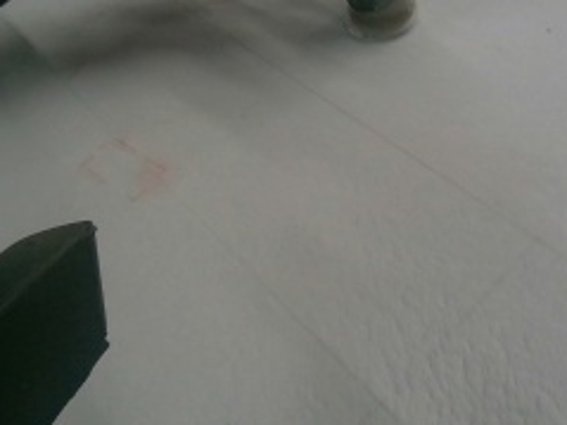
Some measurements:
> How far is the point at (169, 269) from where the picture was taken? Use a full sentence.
The picture puts the point at (169, 269) at a depth of 23.0 cm.
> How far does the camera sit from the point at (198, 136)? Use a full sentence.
In this image, the depth of the point at (198, 136) is roughly 27.3 cm.
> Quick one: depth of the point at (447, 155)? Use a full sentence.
Seen from the camera, the point at (447, 155) lies at a depth of 23.9 cm.
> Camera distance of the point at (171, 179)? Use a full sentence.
The picture puts the point at (171, 179) at a depth of 26.0 cm.
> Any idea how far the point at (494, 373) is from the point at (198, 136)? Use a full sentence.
From the point at (494, 373) to the point at (198, 136) it is 18.0 cm.
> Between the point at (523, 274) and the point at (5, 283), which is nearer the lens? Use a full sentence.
Comparing the point at (5, 283) with the point at (523, 274), the nearer to the camera is the point at (5, 283).
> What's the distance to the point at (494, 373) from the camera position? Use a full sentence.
The picture puts the point at (494, 373) at a depth of 18.1 cm.
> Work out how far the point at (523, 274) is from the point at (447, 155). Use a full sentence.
The distance separating the point at (523, 274) and the point at (447, 155) is roughly 6.7 cm.
